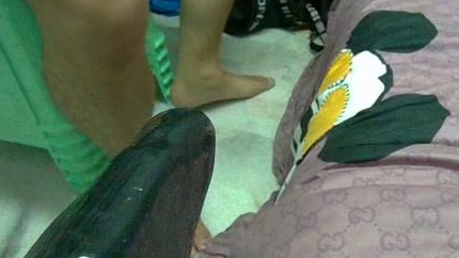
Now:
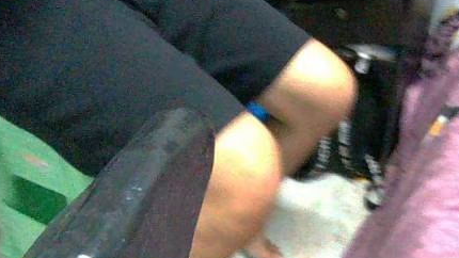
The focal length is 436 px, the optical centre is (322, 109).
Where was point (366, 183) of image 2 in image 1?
[309, 33]
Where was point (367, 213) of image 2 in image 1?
[313, 56]
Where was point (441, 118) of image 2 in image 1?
out of view
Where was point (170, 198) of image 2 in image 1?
on the gripper
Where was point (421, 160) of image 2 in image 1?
out of view
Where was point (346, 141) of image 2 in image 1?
out of view
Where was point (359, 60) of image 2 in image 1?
out of view
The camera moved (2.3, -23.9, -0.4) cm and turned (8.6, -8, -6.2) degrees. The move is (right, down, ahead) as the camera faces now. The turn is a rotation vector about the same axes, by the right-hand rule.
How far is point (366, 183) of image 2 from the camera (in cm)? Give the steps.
Same point in image 1: (309, 33)
Lens distortion: small
With the camera's turn undone = (309, 33) rotated by (-8.6, 8, 6.2) degrees = (375, 101)
Shift in y = 101 - 183 = -82 px
Pixels from centre = 101 - 109 = -8 px
Depth = (focal length * move down - pixels from centre * move ahead) / shift = (436 * (-23.9) - (-8) * (-0.4)) / (-82) = (-10420.4 - 3.2) / (-82) = -10423.6 / (-82) = 127.1 cm
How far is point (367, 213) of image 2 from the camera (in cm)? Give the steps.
Same point in image 1: (313, 56)
Lens distortion: small
With the camera's turn undone = (313, 56) rotated by (-8.6, 8, 6.2) degrees = (376, 124)
Shift in y = 124 - 213 = -89 px
Pixels from centre = 124 - 109 = 15 px
Depth = (focal length * move down - pixels from centre * move ahead) / shift = (436 * (-23.9) - 15 * (-0.4)) / (-89) = (-10420.4 - (-6)) / (-89) = -10414.4 / (-89) = 117.0 cm
